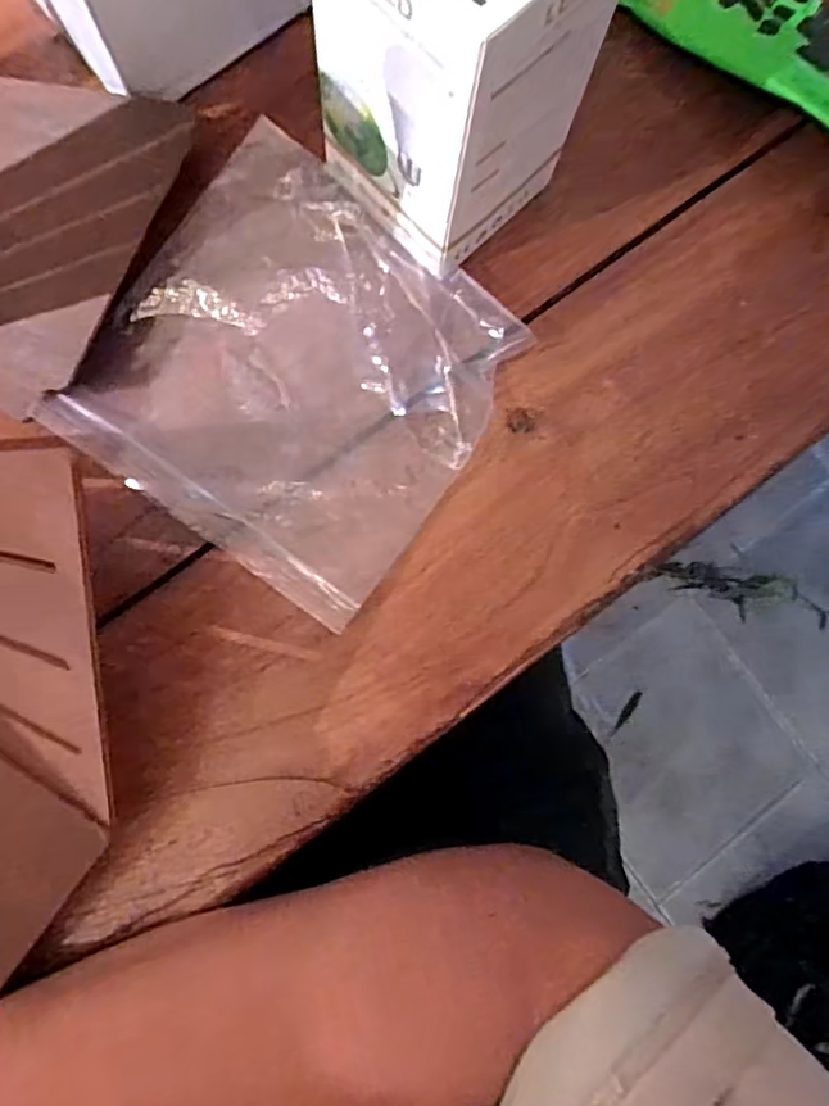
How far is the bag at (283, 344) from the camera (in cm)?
29.0
